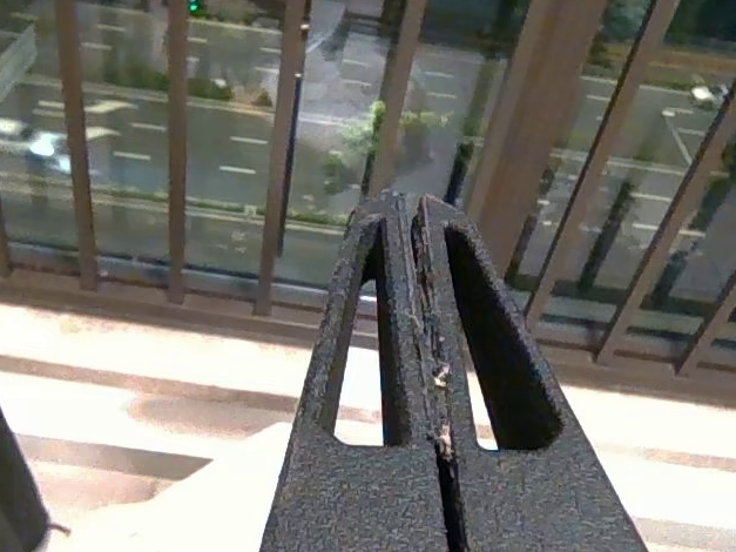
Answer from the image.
Which is farther away in this picture, the spot at pixel (421, 65) or the spot at pixel (247, 379)? Answer in JSON.
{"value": "spot at pixel (247, 379)"}
what is distance of the spot at pixel (613, 320) to the camera
In inches, please. Answer in JSON.
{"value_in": 43.0}
Is it the case that the spot at pixel (6, 223) lies farther from the camera than the spot at pixel (515, 9)? Answer in JSON.
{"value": true}
